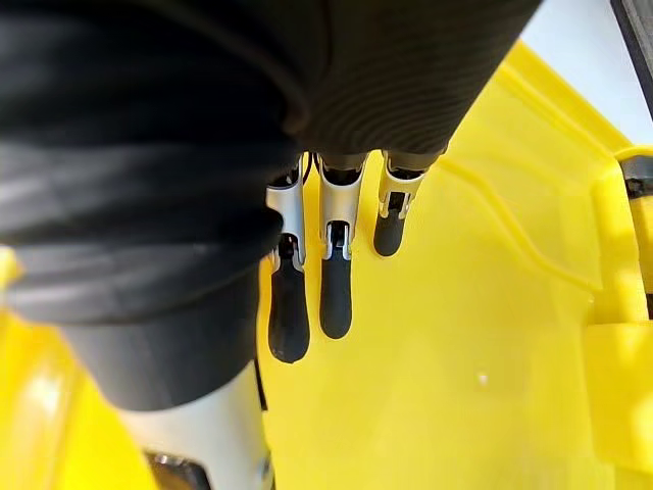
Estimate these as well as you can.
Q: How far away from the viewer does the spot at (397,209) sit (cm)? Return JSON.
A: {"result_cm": 14.2}
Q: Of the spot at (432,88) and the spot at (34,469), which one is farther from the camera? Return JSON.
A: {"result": "spot at (34,469)"}
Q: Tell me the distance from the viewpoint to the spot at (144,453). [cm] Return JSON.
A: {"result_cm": 6.1}
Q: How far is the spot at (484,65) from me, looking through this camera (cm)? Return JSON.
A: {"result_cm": 6.0}
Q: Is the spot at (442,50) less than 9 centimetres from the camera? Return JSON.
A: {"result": true}
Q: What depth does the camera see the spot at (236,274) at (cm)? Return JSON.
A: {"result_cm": 5.7}
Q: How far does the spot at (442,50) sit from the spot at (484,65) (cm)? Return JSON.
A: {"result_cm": 1.2}
